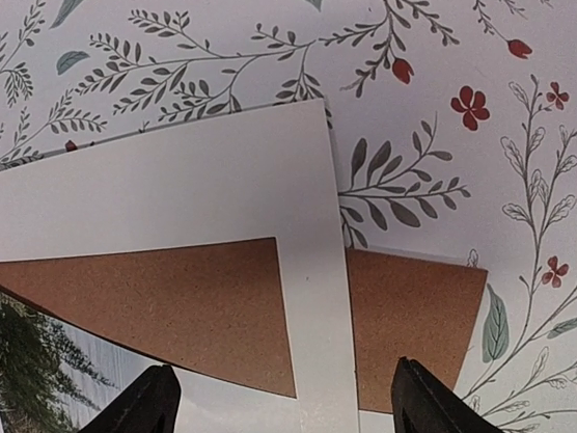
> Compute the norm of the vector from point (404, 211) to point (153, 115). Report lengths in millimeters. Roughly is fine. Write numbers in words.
One hundred eleven millimetres.
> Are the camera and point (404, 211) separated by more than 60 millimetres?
Yes.
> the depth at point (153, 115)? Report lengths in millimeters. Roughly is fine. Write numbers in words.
One hundred forty-one millimetres.
